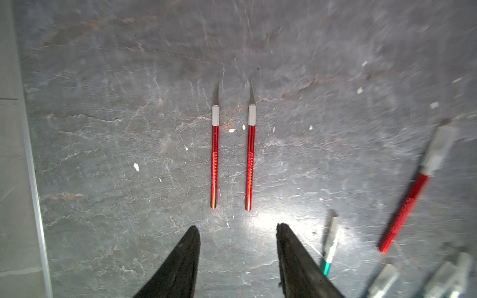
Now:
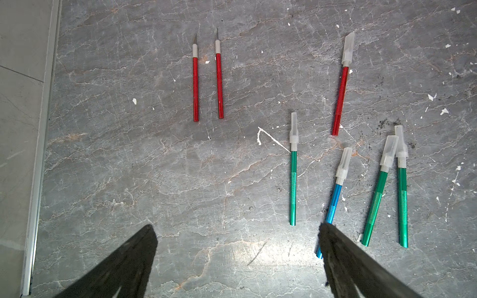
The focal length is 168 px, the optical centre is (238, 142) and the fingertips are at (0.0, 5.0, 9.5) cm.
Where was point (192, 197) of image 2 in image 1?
[206, 278]
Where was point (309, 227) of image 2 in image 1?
out of view
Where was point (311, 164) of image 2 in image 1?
[344, 271]
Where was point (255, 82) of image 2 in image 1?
[293, 168]
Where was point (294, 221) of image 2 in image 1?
out of view
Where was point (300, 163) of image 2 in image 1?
[331, 269]
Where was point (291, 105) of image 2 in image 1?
[336, 205]
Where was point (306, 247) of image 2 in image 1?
out of view
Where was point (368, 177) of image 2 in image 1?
[405, 295]
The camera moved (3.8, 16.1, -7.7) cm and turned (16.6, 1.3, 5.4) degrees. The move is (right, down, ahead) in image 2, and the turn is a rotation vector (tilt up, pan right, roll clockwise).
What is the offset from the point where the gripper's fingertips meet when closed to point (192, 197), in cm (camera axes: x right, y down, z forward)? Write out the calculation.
Match in image 1: (206, 278)
Lens distortion: small
With the camera's turn undone = (206, 278) rotated by (-16.6, -1.3, -5.4) degrees = (210, 393)
Disparity in y = 393 − 197 = 196 px
Pixels from centre = 393 − 142 = 251 px
Depth = (focal length × move down − pixels from centre × move ahead) / disparity = (168 × 16.1 − 251 × (-7.7)) / 196 = (2704.8 − (-1932.7)) / 196 = 4637.5 / 196 = 23.7 cm
Right of the camera ≈ -6.5 cm
Down from the camera ≈ 7.2 cm
From the fingertips = (right, down, depth) − fingertips = (-6.5, 7.2, 23.7) − (0.0, 5.0, 9.5) = (-6.5, 2.2, 14.2) cm
Between the fingers? no
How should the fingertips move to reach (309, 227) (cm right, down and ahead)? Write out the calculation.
Match in image 1: out of view, so can't triangulate
Depth ≈ 22.8 cm
Right of the camera ≈ 9.7 cm
Down from the camera ≈ 10.9 cm
From the fingertips = (right, down, depth) − fingertips = (9.7, 10.9, 22.8) − (0.0, 5.0, 9.5) = (9.7, 5.9, 13.3) cm
Between the fingers? no
